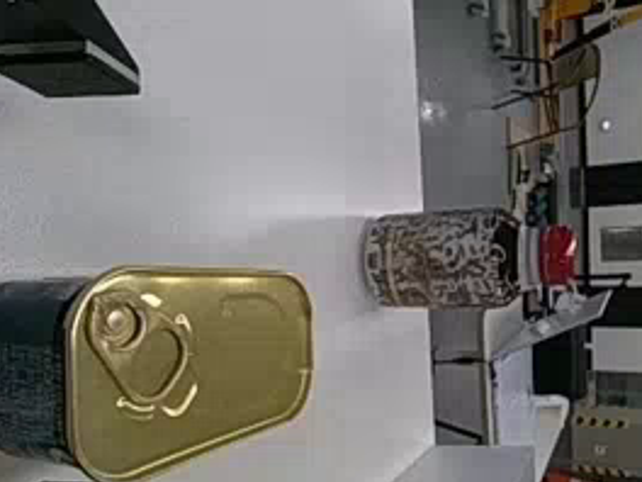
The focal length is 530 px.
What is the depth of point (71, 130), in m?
0.173
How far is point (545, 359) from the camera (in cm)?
137.1
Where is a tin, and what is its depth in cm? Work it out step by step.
Position in the image: (142, 363)
Opposite edges: (141, 268), (141, 480)
Span in the image = 480 − 268 = 212 px
Physical span ≈ 5.8 cm
Depth = focal length × physical span ÷ span in the image = 530 × 5.8 ÷ 212 = 14.5 cm
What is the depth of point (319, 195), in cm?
31.0
